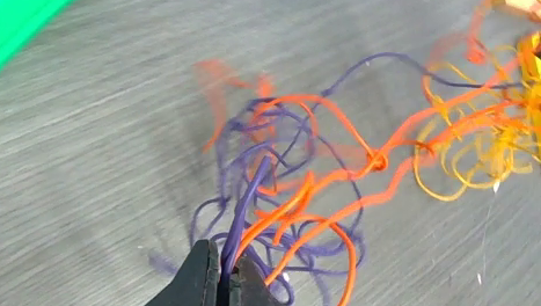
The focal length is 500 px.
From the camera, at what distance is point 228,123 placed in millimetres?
313

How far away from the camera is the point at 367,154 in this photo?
369 millimetres

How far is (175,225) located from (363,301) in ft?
0.479

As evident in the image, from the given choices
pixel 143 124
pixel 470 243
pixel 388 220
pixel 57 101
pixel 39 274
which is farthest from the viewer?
pixel 470 243

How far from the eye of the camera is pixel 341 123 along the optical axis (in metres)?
0.362

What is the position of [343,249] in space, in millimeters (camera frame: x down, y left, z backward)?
(66, -49, -340)

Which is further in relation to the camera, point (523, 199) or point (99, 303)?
point (523, 199)

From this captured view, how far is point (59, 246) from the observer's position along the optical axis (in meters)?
0.245

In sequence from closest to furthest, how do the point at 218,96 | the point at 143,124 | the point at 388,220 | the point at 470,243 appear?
the point at 143,124 → the point at 218,96 → the point at 388,220 → the point at 470,243

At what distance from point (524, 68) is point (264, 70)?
286 mm

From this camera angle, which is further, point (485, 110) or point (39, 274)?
point (485, 110)

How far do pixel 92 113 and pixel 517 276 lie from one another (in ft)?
1.221

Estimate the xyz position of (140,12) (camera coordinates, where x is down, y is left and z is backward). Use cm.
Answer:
(-8.2, 7.7, -29.7)

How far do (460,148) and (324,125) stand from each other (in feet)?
0.457

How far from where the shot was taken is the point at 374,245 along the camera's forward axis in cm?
35.6

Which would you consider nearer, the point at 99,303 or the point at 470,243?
the point at 99,303

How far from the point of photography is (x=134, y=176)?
0.900 ft

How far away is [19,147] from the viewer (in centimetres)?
24.5

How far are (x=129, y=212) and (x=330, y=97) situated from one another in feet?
0.547

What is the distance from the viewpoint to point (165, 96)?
0.965 feet

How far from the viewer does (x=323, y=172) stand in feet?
1.130

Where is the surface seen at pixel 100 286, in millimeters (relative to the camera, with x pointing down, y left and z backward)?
(70, 89, -251)

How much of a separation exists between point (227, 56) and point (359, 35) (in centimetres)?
11.7
